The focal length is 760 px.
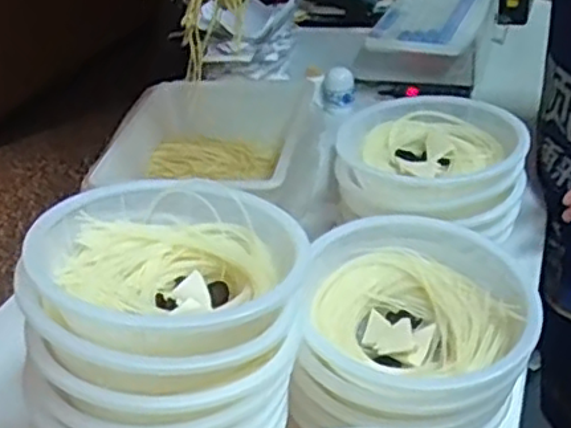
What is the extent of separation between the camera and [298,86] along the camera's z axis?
3.812 feet

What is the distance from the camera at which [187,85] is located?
1.09 metres

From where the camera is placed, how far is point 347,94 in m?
1.16

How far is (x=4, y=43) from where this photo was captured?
7.437 ft

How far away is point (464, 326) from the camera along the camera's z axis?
1.973 feet

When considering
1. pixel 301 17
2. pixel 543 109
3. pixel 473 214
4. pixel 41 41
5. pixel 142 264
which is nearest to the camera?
pixel 142 264

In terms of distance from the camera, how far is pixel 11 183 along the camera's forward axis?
9.033 feet

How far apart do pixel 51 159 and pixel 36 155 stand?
0.07 m

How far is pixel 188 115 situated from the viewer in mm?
1095

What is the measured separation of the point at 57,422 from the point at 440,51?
80.0cm

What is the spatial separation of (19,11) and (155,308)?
6.134 feet

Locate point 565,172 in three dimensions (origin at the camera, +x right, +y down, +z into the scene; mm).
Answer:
(323, -47, 886)

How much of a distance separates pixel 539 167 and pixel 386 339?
419 mm

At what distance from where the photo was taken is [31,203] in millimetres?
2671

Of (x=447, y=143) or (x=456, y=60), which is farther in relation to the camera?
(x=456, y=60)

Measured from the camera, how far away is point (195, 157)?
3.309 feet

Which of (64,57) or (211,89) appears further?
(64,57)

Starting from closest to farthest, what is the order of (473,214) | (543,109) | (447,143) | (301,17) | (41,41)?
(473,214) → (447,143) → (543,109) → (301,17) → (41,41)

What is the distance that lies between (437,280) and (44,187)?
91.91 inches

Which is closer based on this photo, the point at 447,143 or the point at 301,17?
the point at 447,143

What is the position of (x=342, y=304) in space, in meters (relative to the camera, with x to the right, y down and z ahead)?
(0.047, 0.074, 0.624)

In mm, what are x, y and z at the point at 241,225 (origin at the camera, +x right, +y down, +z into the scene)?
(-33, 9, 569)

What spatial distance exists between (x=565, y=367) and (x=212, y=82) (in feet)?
2.04
